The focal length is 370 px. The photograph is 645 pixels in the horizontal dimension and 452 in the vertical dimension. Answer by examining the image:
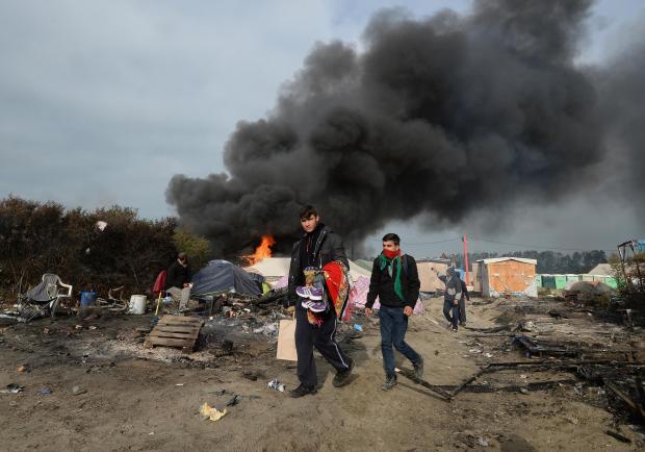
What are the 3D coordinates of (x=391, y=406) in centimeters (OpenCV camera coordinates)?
(68, 177, 367)

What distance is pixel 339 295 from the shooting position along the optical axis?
3.83 meters

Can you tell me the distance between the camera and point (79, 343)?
6121 millimetres

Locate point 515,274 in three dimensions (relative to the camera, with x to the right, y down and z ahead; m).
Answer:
(13.25, 3.32, 25.67)

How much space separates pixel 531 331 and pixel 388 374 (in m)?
6.54

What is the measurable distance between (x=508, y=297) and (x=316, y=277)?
22.2 metres

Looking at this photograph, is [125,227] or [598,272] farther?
[598,272]

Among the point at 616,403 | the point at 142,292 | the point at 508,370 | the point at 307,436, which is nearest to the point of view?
the point at 307,436

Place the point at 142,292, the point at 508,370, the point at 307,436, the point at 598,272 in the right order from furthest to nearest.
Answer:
the point at 598,272 → the point at 142,292 → the point at 508,370 → the point at 307,436

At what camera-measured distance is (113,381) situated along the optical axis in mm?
4137

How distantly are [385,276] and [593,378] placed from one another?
272 centimetres

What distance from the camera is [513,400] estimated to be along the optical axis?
13.4 feet

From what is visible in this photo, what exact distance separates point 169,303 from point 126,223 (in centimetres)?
369

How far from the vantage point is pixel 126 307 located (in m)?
9.73

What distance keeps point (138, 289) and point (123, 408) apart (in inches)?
400

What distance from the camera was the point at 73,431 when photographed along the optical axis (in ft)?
9.51

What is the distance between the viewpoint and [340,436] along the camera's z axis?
2.97 meters

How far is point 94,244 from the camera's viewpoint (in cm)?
1194

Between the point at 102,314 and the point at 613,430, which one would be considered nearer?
the point at 613,430

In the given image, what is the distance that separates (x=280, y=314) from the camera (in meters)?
10.2

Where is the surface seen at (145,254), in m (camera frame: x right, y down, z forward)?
(-6.17, 1.00, 13.01)

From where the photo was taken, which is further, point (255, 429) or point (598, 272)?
point (598, 272)

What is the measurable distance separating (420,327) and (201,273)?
7628 millimetres
